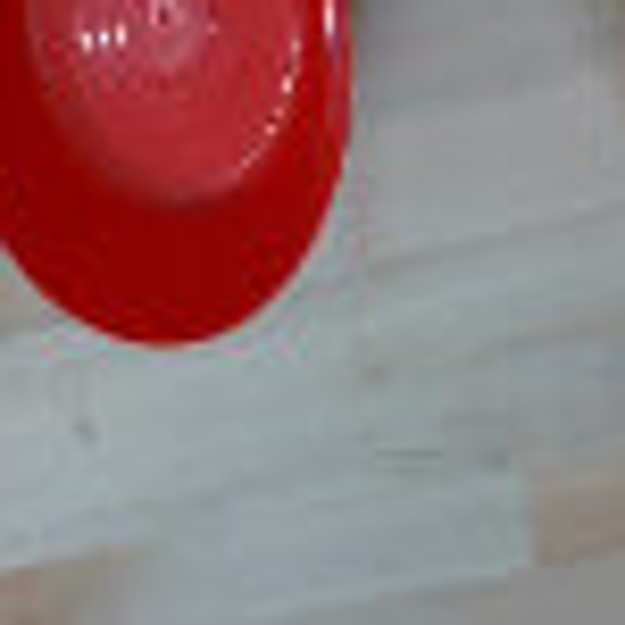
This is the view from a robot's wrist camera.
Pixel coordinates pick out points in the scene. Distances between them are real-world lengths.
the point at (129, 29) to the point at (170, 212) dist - 50 mm
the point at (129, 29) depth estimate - 362 mm
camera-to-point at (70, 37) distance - 362 mm
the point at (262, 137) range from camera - 371 mm
